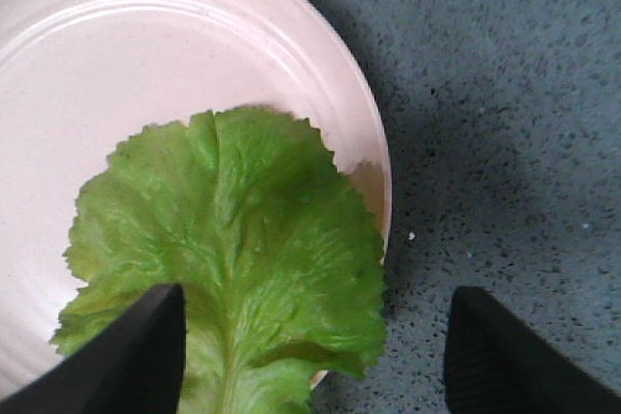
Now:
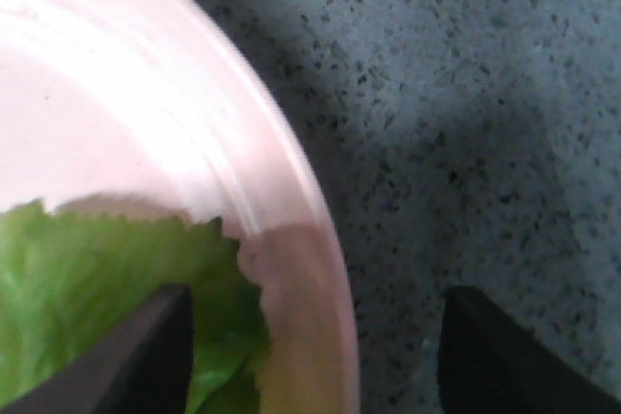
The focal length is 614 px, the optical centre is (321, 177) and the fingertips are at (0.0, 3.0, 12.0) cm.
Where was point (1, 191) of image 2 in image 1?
[188, 105]
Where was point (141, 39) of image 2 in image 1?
[266, 21]
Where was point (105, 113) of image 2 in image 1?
[245, 62]
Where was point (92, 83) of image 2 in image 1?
[238, 46]
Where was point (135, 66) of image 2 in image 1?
[264, 35]
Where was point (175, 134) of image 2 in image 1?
[285, 72]
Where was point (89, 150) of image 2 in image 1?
[236, 82]
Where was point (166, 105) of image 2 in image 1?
[281, 56]
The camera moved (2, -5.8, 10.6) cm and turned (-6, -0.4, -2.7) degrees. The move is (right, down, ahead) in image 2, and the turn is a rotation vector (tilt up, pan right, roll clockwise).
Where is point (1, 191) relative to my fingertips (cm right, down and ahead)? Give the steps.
In image 1: (188, 105)
Lens distortion: small
Corrected for the turn = (188, 105) rotated by (6, 0.4, 2.7) degrees = (195, 33)
Disparity in x = 195 - 1 = 194 px
Pixels from centre = 195 - 321 = -126 px
Depth = (focal length × move right - pixels from centre × move ahead) / disparity = (614 × 2 - (-126) × 10.6) / 194 = (1228 - (-1335.6)) / 194 = 2563.6 / 194 = 13.2 cm
Right of the camera = (x - centre x) × depth / focal length = (1 - 321) × 13.2 / 614 = -6.9 cm
Down from the camera = (y - centre y) × depth / focal length = (191 - 177) × 13.2 / 614 = 0.3 cm
Offset = (right, down, depth) - fingertips = (-6.9, 0.3, 13.2) - (0.0, 3.0, 12.0) = (-6.9, -2.7, 1.2) cm
If I closed now, would that point be between the fingertips? no
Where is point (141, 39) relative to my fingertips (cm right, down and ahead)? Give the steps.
In image 1: (266, 21)
Lens distortion: small
Corrected for the turn = (266, 21) rotated by (6, 0.4, 2.7) degrees = (278, -52)
Disparity in x = 278 - 141 = 137 px
Pixels from centre = 278 - 321 = -43 px
Depth = (focal length × move right - pixels from centre × move ahead) / disparity = (614 × 2 - (-43) × 10.6) / 137 = (1228 - (-455.8)) / 137 = 1683.8 / 137 = 12.3 cm
Right of the camera = (x - centre x) × depth / focal length = (141 - 321) × 12.3 / 614 = -3.6 cm
Down from the camera = (y - centre y) × depth / focal length = (39 - 177) × 12.3 / 614 = -2.8 cm
Offset = (right, down, depth) - fingertips = (-3.6, -2.8, 12.3) - (0.0, 3.0, 12.0) = (-3.6, -5.8, 0.3) cm
If I closed now, would that point be between the fingertips? no
